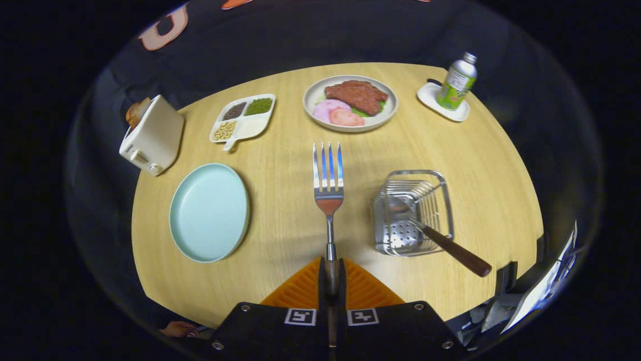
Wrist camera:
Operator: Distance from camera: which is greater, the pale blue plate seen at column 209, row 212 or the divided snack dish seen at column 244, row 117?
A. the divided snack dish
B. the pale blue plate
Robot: A
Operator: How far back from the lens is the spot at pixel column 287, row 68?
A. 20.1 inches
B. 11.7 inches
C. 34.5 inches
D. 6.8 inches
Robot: A
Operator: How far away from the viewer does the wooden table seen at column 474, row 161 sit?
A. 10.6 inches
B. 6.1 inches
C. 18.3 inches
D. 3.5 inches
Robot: A
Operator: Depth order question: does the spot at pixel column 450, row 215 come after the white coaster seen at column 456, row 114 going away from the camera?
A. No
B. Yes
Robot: A
